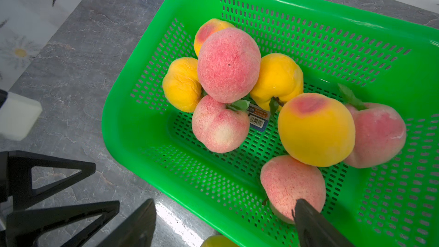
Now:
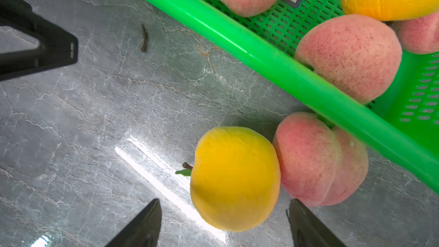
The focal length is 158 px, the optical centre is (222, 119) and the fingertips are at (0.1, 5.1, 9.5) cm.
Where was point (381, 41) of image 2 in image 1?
[300, 189]
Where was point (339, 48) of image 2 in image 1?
[275, 192]
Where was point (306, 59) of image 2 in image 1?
[264, 188]
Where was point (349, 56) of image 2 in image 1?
[282, 199]
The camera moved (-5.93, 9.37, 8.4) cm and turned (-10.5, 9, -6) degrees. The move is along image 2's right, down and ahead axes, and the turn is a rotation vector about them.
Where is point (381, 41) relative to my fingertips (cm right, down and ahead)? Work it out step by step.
Same point in image 1: (300, 189)
Lens distortion: small
With the camera's turn undone = (300, 189) rotated by (10.5, -9, 6) degrees = (262, 159)
Shift in x = 262 - 381 = -119 px
Pixels from centre = 262 - 222 = 40 px
Depth = (focal length × move right - pixels from centre × move ahead) / shift = (158 × (-5.93) - 40 × 8.4) / (-119) = (-936.94 - 336) / (-119) = -1272.94 / (-119) = 10.7 cm
Right of the camera ≈ 10.8 cm
Down from the camera ≈ -4.9 cm
From the fingertips = (right, down, depth) - fingertips = (10.8, -4.9, 10.7) - (0.1, 5.1, 9.5) = (10.7, -10.0, 1.2) cm
Between the fingers? no
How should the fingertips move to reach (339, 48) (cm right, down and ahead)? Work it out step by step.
Same point in image 1: (275, 192)
Lens distortion: small, but non-square pixels can throw off triangulation
Depth by eye ≈ 11.3 cm
Right of the camera ≈ 8.3 cm
Down from the camera ≈ -4.7 cm
From the fingertips = (right, down, depth) - fingertips = (8.3, -4.7, 11.3) - (0.1, 5.1, 9.5) = (8.2, -9.8, 1.8) cm
Between the fingers? no
